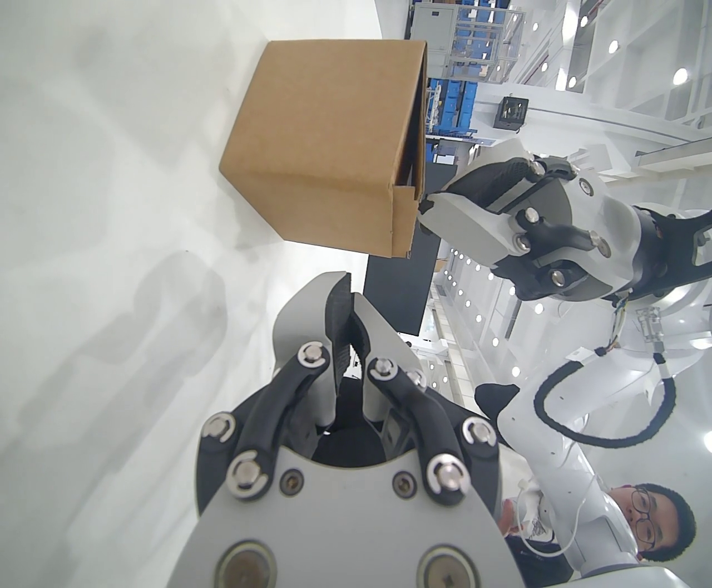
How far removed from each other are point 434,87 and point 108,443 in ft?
26.290

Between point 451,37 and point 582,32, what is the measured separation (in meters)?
2.975

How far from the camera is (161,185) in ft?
0.303

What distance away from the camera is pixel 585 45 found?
471.0 centimetres

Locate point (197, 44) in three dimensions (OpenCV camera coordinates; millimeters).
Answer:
(-57, -96, 94)

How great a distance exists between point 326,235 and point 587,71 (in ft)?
27.309

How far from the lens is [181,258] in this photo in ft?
0.354

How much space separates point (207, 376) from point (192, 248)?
0.066 m

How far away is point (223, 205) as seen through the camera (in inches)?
5.00

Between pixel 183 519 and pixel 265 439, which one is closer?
pixel 265 439

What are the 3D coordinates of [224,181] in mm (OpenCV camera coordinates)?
(-58, -55, 124)

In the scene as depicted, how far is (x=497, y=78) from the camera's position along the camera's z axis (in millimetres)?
5506

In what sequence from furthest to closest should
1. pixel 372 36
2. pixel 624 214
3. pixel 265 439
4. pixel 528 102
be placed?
pixel 528 102
pixel 372 36
pixel 624 214
pixel 265 439

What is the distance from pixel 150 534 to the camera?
10.9cm

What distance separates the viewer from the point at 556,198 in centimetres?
14.0

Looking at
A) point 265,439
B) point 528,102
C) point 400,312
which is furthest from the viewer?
point 528,102

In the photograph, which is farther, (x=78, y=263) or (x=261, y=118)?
(x=261, y=118)

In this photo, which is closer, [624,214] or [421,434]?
[421,434]

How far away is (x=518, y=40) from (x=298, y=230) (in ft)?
25.349

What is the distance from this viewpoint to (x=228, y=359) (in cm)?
15.3

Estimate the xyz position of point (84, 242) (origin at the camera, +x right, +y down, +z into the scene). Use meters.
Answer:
(-0.075, -0.016, 0.072)

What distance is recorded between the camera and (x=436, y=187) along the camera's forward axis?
3.457 feet

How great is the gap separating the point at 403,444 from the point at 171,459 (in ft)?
0.369
